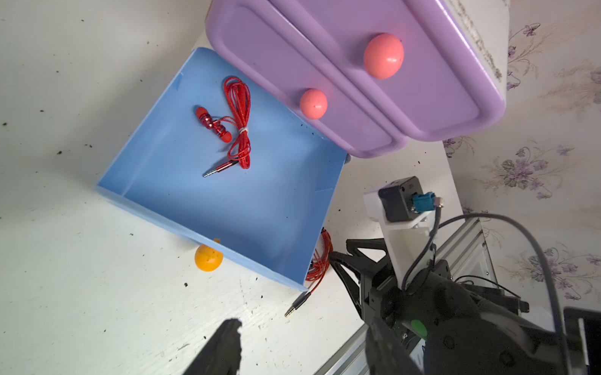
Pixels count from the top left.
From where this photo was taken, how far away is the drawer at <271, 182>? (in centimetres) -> 32.0
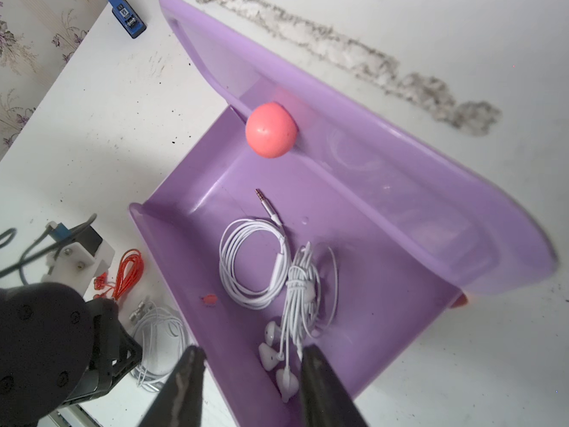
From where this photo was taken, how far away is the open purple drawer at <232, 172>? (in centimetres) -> 26.2
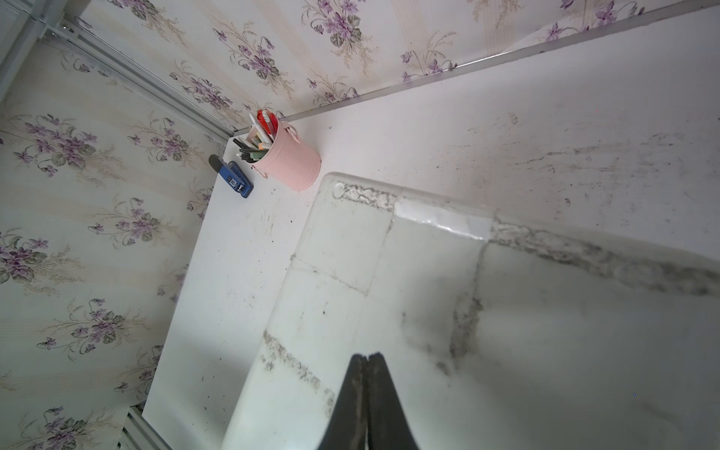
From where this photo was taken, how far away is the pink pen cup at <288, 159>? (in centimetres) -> 46.1
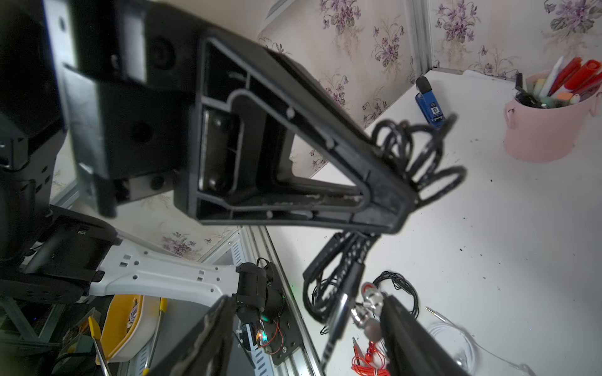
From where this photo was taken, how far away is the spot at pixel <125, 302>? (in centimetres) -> 69.8
